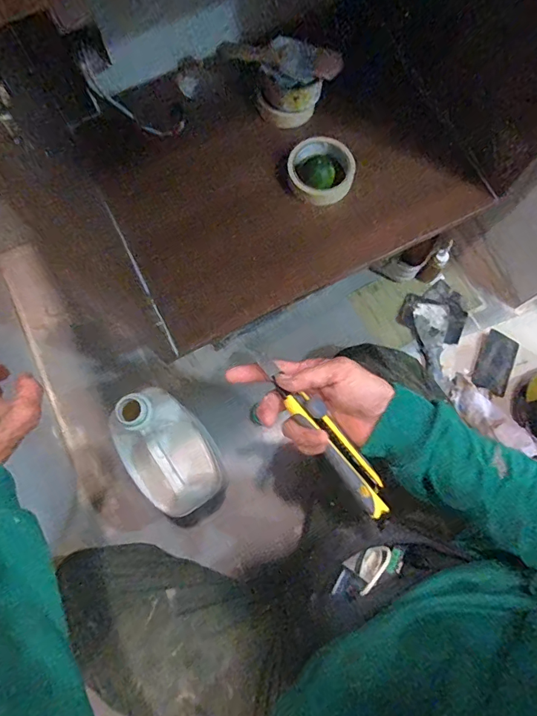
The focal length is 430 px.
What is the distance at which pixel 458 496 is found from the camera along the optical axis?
410 millimetres

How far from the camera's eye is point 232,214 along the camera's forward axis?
0.78 m

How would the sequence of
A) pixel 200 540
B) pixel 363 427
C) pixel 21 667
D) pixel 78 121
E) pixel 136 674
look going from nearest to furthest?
1. pixel 21 667
2. pixel 363 427
3. pixel 136 674
4. pixel 78 121
5. pixel 200 540

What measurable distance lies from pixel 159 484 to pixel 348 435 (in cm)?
30.3

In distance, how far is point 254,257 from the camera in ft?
2.69

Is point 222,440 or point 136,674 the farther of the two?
point 222,440

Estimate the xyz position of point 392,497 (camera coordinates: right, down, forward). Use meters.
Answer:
(0.134, 0.151, 0.468)

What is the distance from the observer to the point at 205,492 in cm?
59.4

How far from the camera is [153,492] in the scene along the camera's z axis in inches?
23.34

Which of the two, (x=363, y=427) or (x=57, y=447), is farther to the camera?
(x=57, y=447)

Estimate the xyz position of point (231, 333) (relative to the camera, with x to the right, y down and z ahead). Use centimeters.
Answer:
(-7.1, -4.8, 84.4)

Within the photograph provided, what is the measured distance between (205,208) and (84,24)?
0.963 feet

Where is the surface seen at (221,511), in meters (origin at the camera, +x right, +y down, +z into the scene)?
(-0.084, 0.271, 0.766)

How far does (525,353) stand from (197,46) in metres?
0.78

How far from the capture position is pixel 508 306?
2.858 ft

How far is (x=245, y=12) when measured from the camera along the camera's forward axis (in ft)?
1.90

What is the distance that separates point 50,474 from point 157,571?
0.31 meters

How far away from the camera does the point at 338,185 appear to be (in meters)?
0.62

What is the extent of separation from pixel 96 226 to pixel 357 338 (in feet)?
1.72

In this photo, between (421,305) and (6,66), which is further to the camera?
(421,305)

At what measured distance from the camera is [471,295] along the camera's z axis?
87.5 cm

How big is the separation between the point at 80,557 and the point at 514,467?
0.51 m

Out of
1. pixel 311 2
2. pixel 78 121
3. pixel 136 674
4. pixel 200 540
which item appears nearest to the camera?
pixel 136 674
